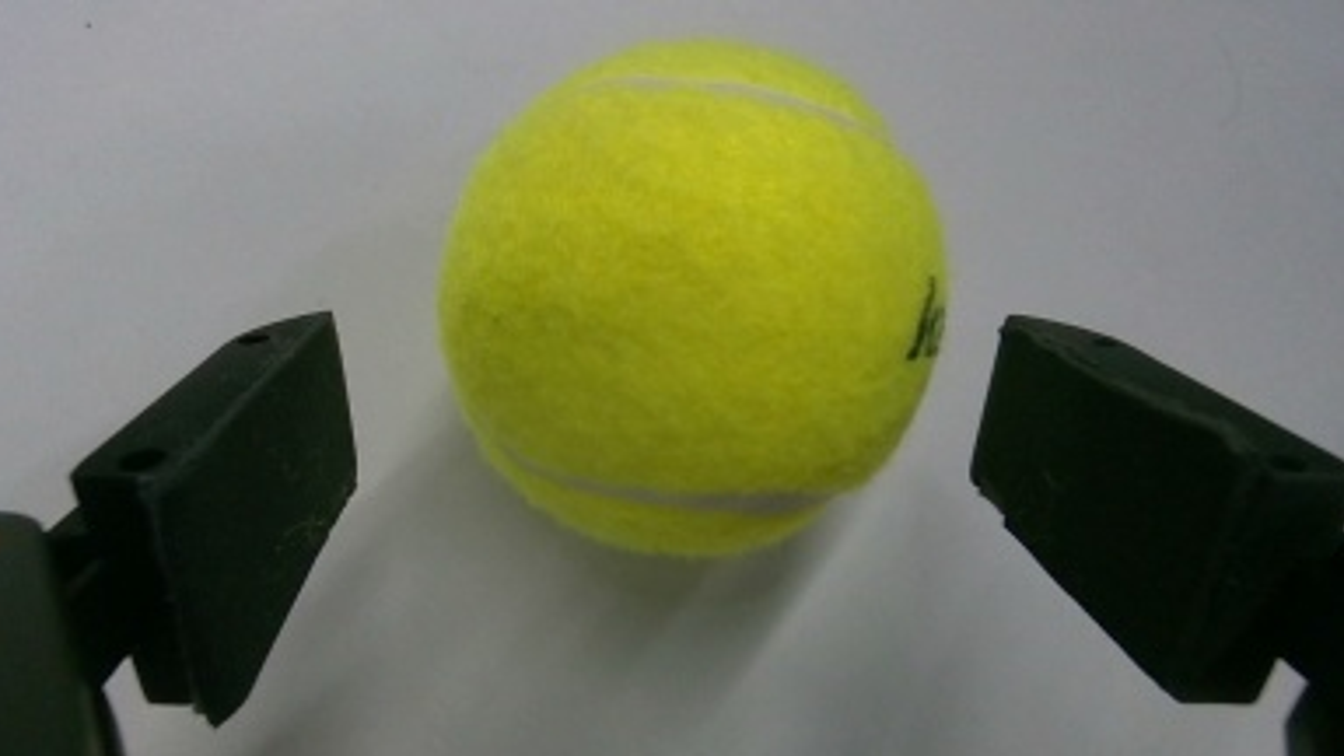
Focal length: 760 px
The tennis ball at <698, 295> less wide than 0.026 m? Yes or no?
no
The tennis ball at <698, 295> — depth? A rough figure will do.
~7 cm
